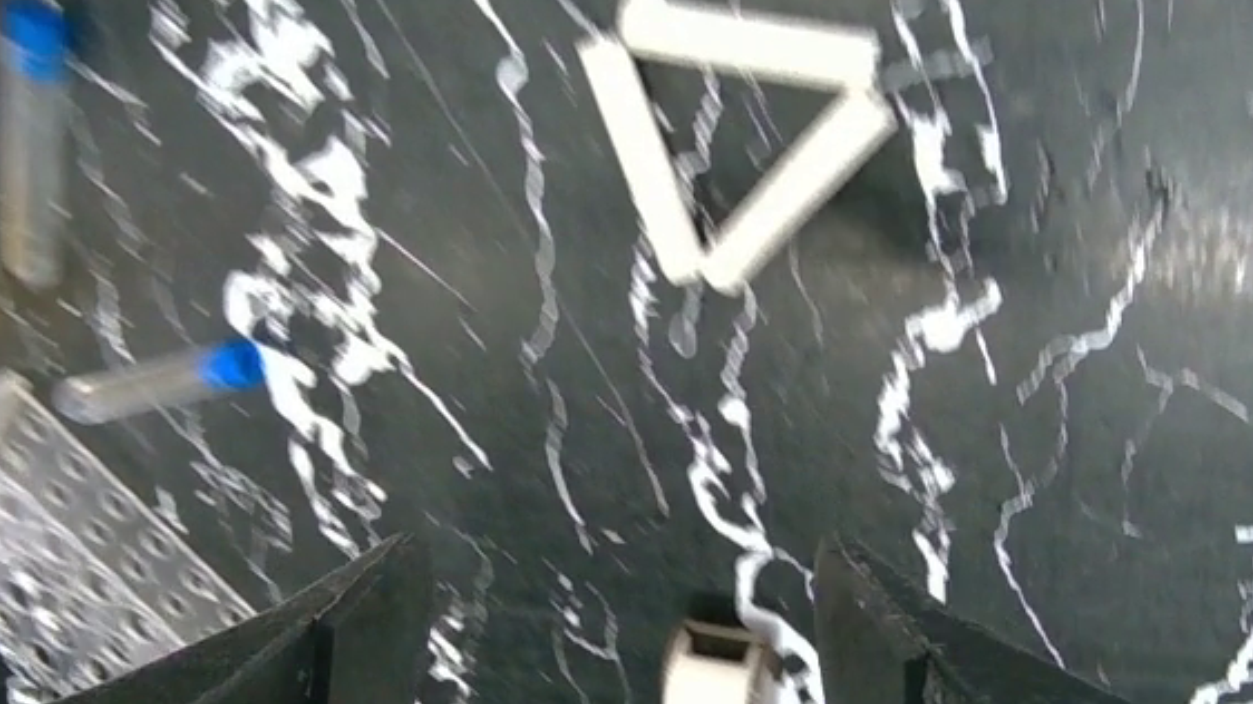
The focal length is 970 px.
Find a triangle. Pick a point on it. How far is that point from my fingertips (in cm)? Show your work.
Where the fingertips would meet: at (617, 556), depth ≈ 14.9 cm
Triangle: at (788, 52), depth ≈ 20.4 cm
Ahead = object depth − fingertip depth = 20.4 − 14.9 = 5.5 cm
Right of the fingertips ≈ 3.3 cm
Down from the fingertips ≈ -10.0 cm
Total distance = √(ahead² + right² + down²) = √(5.5² + 3.3² + (-10.0)²) = 11.9 cm
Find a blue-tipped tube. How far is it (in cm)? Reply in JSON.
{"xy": [32, 30], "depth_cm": 25.3}
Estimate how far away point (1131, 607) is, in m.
0.242
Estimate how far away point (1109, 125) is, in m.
0.195
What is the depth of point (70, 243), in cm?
29.7
